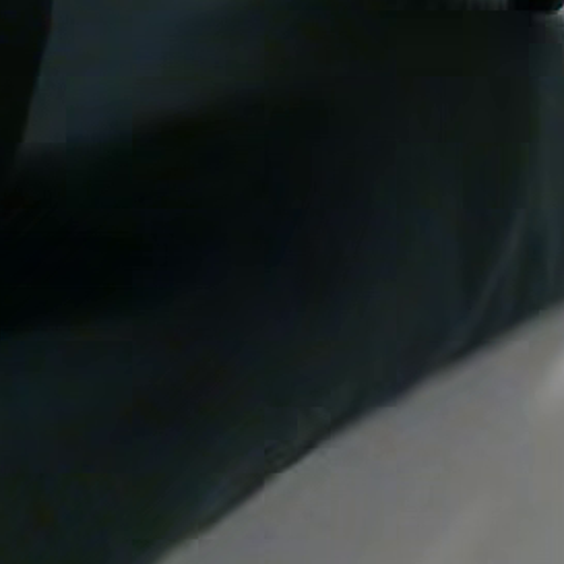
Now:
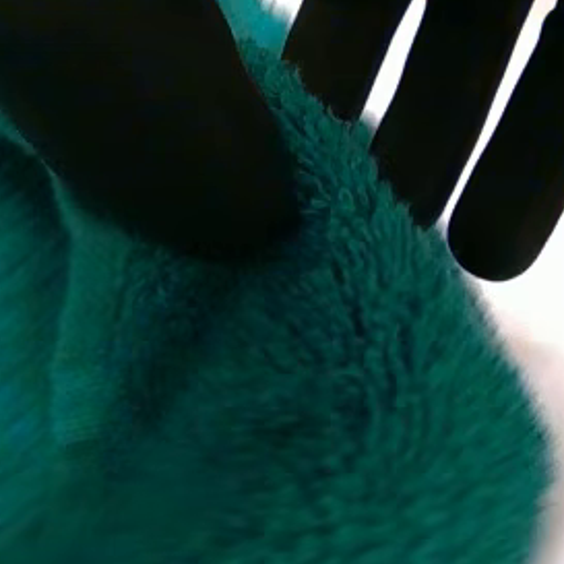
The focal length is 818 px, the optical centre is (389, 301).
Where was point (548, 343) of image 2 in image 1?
out of view
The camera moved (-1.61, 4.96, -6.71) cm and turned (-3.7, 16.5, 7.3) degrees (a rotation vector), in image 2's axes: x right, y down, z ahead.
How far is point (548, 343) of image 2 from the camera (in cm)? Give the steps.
Same point in image 1: out of view, so can't triangulate
Depth by eye ≈ 23.5 cm
